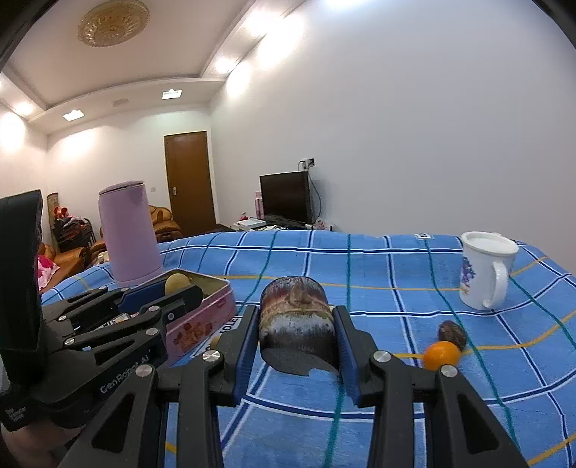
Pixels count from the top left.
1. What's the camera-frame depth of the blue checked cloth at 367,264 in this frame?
The blue checked cloth at 367,264 sits about 0.389 metres away.
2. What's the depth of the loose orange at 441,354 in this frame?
The loose orange at 441,354 sits about 0.155 metres away.
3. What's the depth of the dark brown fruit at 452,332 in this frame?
The dark brown fruit at 452,332 sits about 0.181 metres away.
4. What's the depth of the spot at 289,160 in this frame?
The spot at 289,160 sits about 2.179 metres away.
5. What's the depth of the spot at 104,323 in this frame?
The spot at 104,323 sits about 0.128 metres away.
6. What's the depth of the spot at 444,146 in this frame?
The spot at 444,146 sits about 0.977 metres away.
